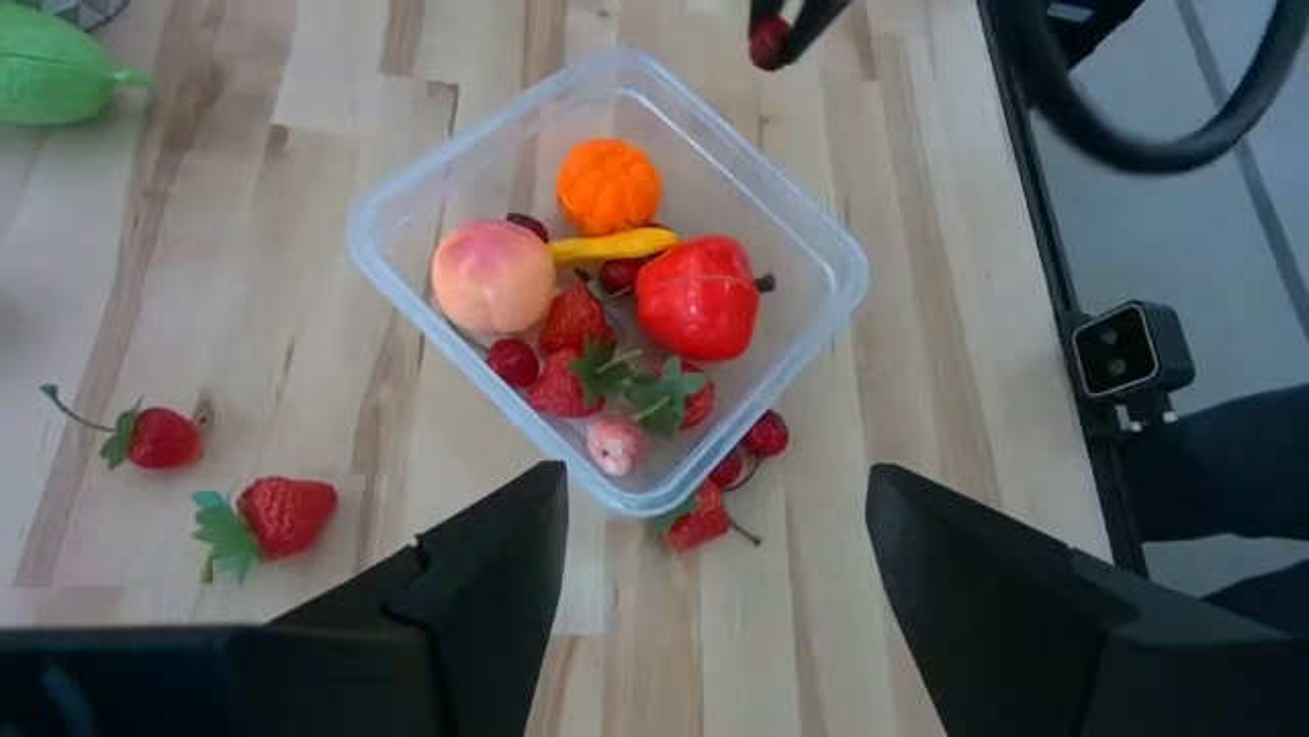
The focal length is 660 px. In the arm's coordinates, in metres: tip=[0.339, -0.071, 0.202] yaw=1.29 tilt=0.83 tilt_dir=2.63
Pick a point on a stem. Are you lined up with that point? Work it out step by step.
Stem: pixel (48, 389)
Where the gripper would land, going straight down: (573, 618)
Offset right in the image ≈ -0.220 m
Offset up in the image ≈ 0.081 m
Image right, in the arm's axes = (cos(yaw), sin(yaw)) = (cos(1.29), sin(1.29)) = (0.277, 0.961)
Image up, in the arm's axes = (-sin(yaw), cos(yaw)) = (-0.961, 0.277)
Move = offset right · image right + offset up · image up = -0.220 · (0.277, 0.961) + 0.081 · (-0.961, 0.277) = (-0.139, -0.189) m
New position = tip + move = (0.339, -0.071) + (-0.139, -0.189) = (0.200, -0.260) m
Length of the move = √((-0.139)² + (-0.189)²) = 0.235 m
Lined up (within 0.02 m)? 0.235 ≥ 0.02, so no
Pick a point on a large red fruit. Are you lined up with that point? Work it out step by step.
Large red fruit: pixel (698, 293)
Where the gripper would land, going straight down: (573, 618)
Offset right in the image ≈ 0.041 m
Offset up in the image ≈ 0.133 m
Image right, in the arm's axes = (cos(yaw), sin(yaw)) = (cos(1.29), sin(1.29)) = (0.277, 0.961)
Image up, in the arm's axes = (-sin(yaw), cos(yaw)) = (-0.961, 0.277)
Move = offset right · image right + offset up · image up = 0.041 · (0.277, 0.961) + 0.133 · (-0.961, 0.277) = (-0.116, 0.076) m
New position = tip + move = (0.339, -0.071) + (-0.116, 0.076) = (0.223, 0.005) m
Length of the move = √((-0.116)² + 0.076²) = 0.139 m
Lined up (within 0.02 m)? 0.139 ≥ 0.02, so no
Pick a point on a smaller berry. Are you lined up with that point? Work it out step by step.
Smaller berry: pixel (512, 357)
Where the gripper would land, going straight down: (573, 618)
Offset right in the image ≈ -0.037 m
Offset up in the image ≈ 0.107 m
Image right, in the arm's axes = (cos(yaw), sin(yaw)) = (cos(1.29), sin(1.29)) = (0.277, 0.961)
Image up, in the arm's axes = (-sin(yaw), cos(yaw)) = (-0.961, 0.277)
Move = offset right · image right + offset up · image up = -0.037 · (0.277, 0.961) + 0.107 · (-0.961, 0.277) = (-0.113, -0.006) m
New position = tip + move = (0.339, -0.071) + (-0.113, -0.006) = (0.226, -0.077) m
Length of the move = √((-0.113)² + (-0.006)²) = 0.113 m
Lined up (within 0.02 m)? 0.113 ≥ 0.02, so no
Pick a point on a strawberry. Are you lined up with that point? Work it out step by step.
Strawberry: pixel (152, 441)
Where the gripper would land, going straight down: (573, 618)
Offset right in the image ≈ -0.171 m
Offset up in the image ≈ 0.058 m
Image right, in the arm's axes = (cos(yaw), sin(yaw)) = (cos(1.29), sin(1.29)) = (0.277, 0.961)
Image up, in the arm's axes = (-sin(yaw), cos(yaw)) = (-0.961, 0.277)
Move = offset right · image right + offset up · image up = -0.171 · (0.277, 0.961) + 0.058 · (-0.961, 0.277) = (-0.103, -0.148) m
New position = tip + move = (0.339, -0.071) + (-0.103, -0.148) = (0.236, -0.219) m
Length of the move = √((-0.103)² + (-0.148)²) = 0.180 m
Lined up (within 0.02 m)? 0.180 ≥ 0.02, so no
